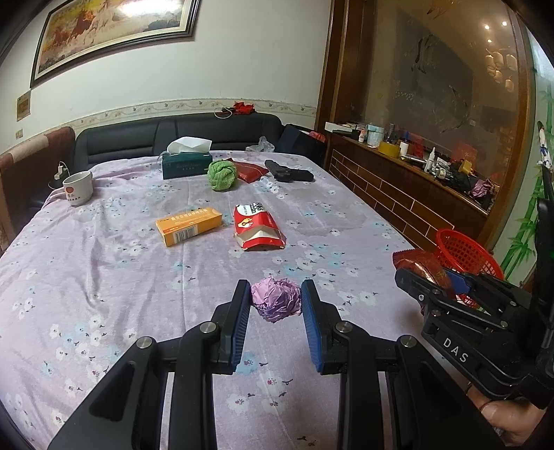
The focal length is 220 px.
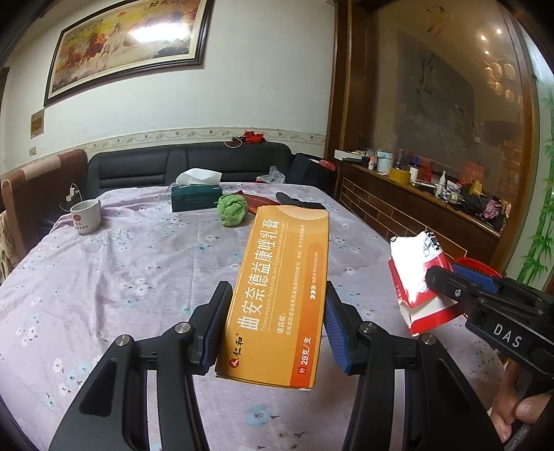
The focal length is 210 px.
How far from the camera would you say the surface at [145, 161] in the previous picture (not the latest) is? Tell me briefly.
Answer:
About 0.577 m.
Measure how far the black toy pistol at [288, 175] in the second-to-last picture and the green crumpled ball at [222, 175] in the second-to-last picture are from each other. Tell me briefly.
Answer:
~0.194 m
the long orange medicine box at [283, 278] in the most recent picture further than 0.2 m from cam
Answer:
no
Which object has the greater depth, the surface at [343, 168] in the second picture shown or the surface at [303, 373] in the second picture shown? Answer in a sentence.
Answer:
The surface at [343, 168] in the second picture shown, it's more distant.
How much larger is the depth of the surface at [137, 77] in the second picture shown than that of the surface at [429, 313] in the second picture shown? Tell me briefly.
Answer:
Around 1.057 m, I think.
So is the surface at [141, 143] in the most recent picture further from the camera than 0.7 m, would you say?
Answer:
yes
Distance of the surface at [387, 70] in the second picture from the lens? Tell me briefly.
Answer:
Roughly 0.943 m.
